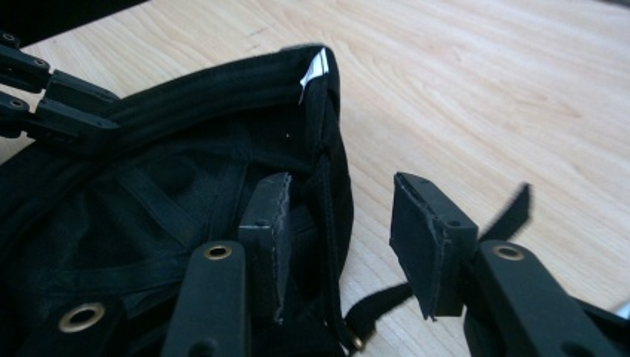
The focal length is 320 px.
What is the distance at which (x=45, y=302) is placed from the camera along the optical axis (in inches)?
6.49

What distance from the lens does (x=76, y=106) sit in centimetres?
20.4

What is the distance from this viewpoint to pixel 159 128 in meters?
0.209

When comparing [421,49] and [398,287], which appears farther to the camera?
[421,49]

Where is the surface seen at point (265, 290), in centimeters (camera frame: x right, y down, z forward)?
(-1.1, 2.5, 7.3)

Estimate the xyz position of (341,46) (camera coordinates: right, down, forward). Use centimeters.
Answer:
(2.5, -12.2, 29.7)

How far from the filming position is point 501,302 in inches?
2.17

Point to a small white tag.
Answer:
(318,69)

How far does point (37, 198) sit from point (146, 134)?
0.230 feet

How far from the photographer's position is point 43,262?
177mm

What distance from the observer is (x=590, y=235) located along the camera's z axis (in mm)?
177

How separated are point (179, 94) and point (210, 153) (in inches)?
1.64

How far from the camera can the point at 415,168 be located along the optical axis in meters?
0.210

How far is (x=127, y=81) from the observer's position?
11.02 inches

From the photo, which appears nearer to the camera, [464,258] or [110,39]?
[464,258]

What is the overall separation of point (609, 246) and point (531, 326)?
178 millimetres

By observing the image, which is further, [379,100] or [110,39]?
[110,39]

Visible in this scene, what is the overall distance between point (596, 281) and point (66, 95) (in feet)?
1.036
